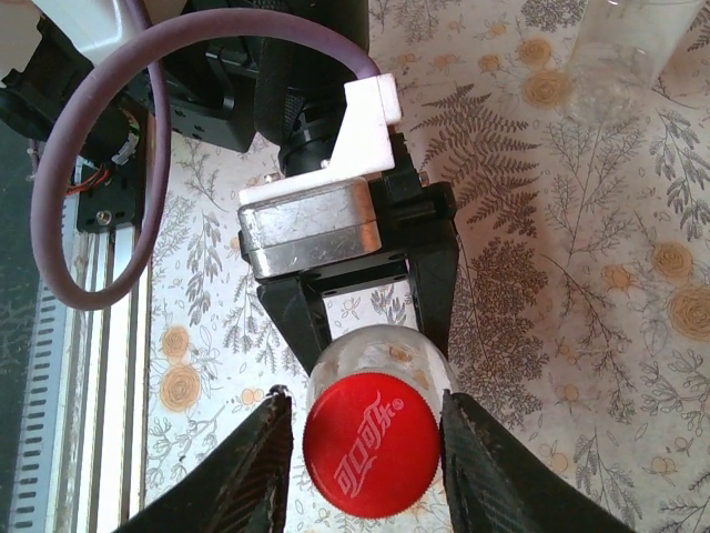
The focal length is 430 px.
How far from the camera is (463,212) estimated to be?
0.358 meters

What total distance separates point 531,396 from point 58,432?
1.322 ft

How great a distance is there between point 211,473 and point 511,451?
44 mm

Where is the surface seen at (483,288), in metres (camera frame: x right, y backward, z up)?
(0.099, -0.337, -0.014)

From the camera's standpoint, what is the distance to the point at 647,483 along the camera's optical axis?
27.8 cm

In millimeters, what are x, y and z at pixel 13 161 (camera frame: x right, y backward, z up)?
(-394, -492, 125)

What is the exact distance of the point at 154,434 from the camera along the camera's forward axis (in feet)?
1.200

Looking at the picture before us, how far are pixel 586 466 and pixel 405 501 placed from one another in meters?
0.263

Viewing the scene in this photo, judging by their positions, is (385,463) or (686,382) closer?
(385,463)

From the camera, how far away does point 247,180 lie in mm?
418

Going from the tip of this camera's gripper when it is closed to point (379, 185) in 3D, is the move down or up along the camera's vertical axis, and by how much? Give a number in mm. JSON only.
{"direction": "up", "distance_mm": 64}

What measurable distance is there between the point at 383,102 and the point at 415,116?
0.279 metres

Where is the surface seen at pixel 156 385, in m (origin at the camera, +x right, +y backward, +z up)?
(-0.176, -0.378, -0.101)

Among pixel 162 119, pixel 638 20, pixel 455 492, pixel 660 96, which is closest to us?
pixel 455 492

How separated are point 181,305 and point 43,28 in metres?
0.241

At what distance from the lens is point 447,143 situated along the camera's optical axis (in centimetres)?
38.0

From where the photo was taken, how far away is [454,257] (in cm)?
17.2

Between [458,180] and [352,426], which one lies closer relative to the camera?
[352,426]

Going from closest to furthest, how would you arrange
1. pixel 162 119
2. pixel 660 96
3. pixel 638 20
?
1. pixel 162 119
2. pixel 638 20
3. pixel 660 96

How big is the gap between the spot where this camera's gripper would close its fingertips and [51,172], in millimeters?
98

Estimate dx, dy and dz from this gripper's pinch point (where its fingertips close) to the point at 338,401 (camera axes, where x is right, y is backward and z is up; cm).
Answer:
(-0.6, 0.5, 0.5)

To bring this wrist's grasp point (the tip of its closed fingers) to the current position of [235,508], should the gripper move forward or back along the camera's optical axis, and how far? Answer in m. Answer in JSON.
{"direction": "back", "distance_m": 0.037}

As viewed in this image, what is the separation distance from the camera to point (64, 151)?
107 millimetres

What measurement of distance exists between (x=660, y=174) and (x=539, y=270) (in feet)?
0.393

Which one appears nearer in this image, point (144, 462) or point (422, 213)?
point (422, 213)

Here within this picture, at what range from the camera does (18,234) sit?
0.459 metres

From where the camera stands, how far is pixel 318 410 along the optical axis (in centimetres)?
9.0
